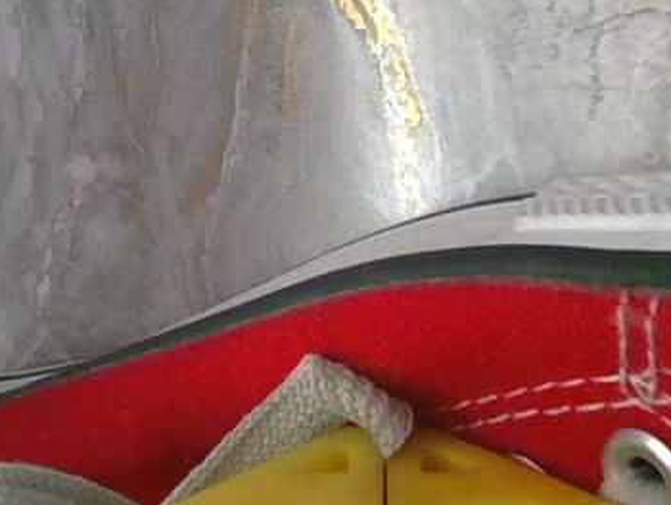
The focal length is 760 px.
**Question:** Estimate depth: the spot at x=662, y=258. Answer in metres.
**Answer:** 0.065

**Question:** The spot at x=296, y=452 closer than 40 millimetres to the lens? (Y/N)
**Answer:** N.

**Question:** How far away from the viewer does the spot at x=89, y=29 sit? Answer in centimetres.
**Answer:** 13.8

